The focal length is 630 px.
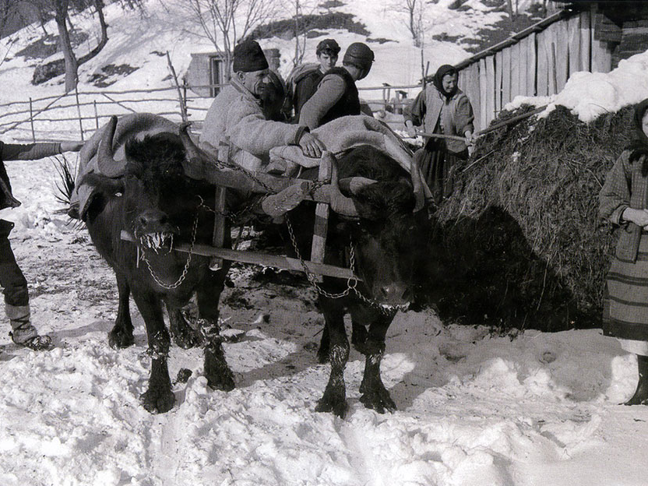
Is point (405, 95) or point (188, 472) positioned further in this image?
point (405, 95)

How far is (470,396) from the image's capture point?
473 cm

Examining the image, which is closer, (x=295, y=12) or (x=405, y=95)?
(x=405, y=95)

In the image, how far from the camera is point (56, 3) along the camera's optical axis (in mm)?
33721

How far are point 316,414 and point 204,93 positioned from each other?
28230mm

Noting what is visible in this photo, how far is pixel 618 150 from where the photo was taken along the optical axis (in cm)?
511

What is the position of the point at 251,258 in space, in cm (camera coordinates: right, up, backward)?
(-49, -10, -425)

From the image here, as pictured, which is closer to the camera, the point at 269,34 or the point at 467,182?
the point at 467,182

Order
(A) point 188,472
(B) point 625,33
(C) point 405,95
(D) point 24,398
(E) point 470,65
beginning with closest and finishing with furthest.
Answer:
(A) point 188,472, (D) point 24,398, (B) point 625,33, (E) point 470,65, (C) point 405,95

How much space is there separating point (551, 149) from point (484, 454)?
2913 millimetres

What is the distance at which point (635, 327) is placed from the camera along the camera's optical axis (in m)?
4.06

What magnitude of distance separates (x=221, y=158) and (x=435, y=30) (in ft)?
116

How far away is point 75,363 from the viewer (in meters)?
4.80

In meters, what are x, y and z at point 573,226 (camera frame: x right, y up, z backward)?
(2.02, 0.14, -5.15)

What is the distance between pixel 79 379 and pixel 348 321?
2718 mm

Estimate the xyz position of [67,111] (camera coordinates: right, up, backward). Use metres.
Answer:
(-10.36, 5.30, -25.54)

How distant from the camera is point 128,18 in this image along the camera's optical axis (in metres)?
41.9

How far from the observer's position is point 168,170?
13.1ft

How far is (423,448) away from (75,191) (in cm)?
365

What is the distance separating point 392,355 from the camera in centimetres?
548

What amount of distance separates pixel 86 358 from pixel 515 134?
13.1 ft

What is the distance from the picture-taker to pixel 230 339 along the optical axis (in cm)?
570

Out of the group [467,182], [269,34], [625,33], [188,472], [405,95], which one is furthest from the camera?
[269,34]
